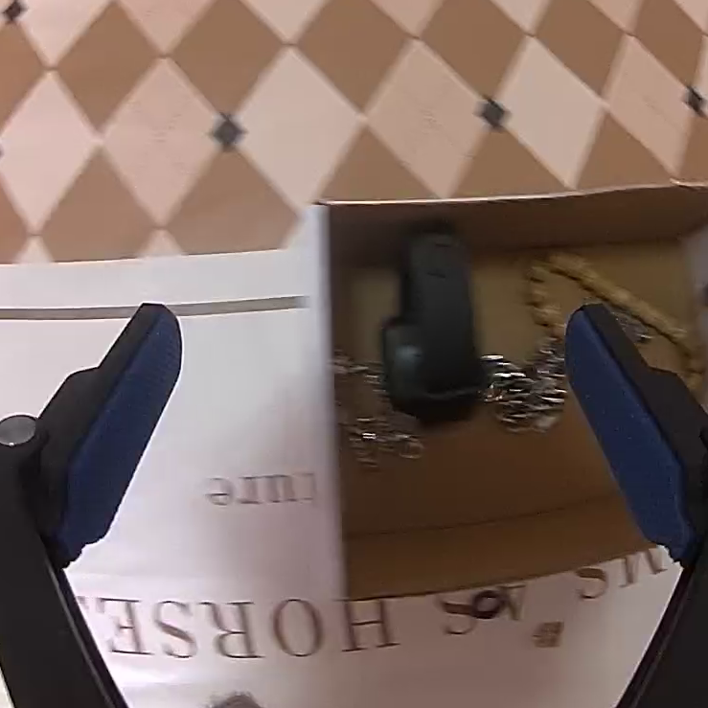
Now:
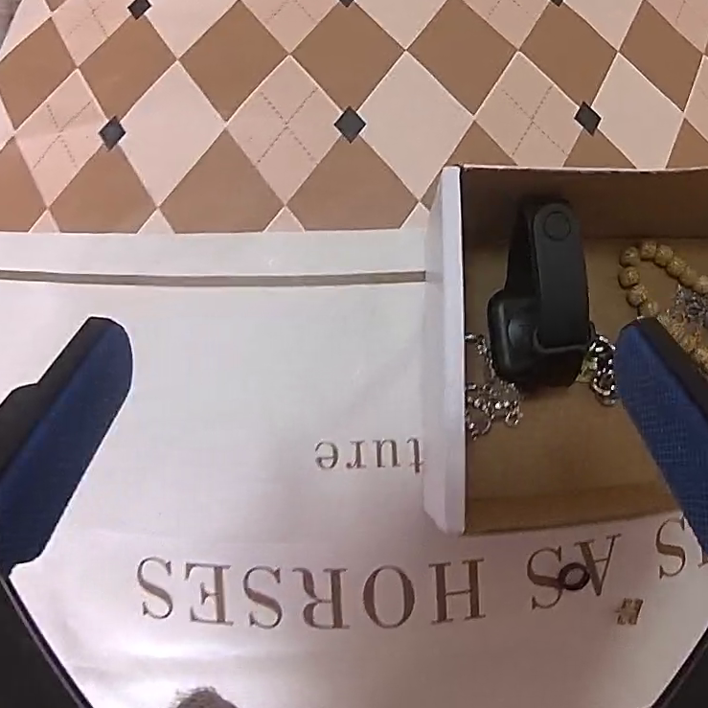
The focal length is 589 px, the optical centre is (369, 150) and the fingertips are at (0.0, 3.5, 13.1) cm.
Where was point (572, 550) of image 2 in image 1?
[482, 581]
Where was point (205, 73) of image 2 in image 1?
[79, 82]
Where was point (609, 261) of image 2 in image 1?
[515, 276]
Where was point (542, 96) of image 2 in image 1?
[442, 90]
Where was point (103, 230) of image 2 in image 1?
out of view
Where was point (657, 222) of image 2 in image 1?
[567, 232]
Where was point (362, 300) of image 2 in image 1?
[244, 328]
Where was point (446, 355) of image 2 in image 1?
[324, 397]
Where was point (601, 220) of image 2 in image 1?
[503, 232]
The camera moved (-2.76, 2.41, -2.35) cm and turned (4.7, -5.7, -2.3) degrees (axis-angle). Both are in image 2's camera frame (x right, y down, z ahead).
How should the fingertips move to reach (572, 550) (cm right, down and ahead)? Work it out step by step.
In image 1: (482, 581)
Lens distortion: too large to triangulate
Depth ≈ 19.4 cm
Right of the camera ≈ 8.5 cm
Down from the camera ≈ 16.8 cm
Offset = (right, down, depth) − fingertips = (8.5, 16.8, 19.4) − (0.0, 3.5, 13.1) = (8.5, 13.3, 6.3) cm
Would closing now pinch that exact spot? no
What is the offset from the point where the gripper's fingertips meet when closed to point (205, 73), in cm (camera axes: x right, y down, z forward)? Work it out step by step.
In image 1: (79, 82)
Lens distortion: too large to triangulate
Depth ≈ 29.7 cm
Right of the camera ≈ -8.6 cm
Down from the camera ≈ -4.0 cm
Offset = (right, down, depth) − fingertips = (-8.6, -4.0, 29.7) − (0.0, 3.5, 13.1) = (-8.6, -7.5, 16.6) cm
Would closing now pinch that exact spot? no
